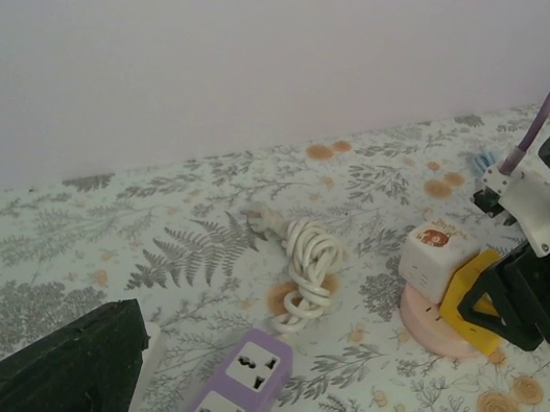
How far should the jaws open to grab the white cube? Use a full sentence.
The physical width of the white cube comes out to 5.5 cm.

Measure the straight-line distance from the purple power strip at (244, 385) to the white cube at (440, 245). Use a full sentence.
The real-world distance between the purple power strip at (244, 385) and the white cube at (440, 245) is approximately 21.0 cm.

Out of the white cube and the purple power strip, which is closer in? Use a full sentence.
When the white cube and the purple power strip are compared by distance to the camera, the closer is the purple power strip.

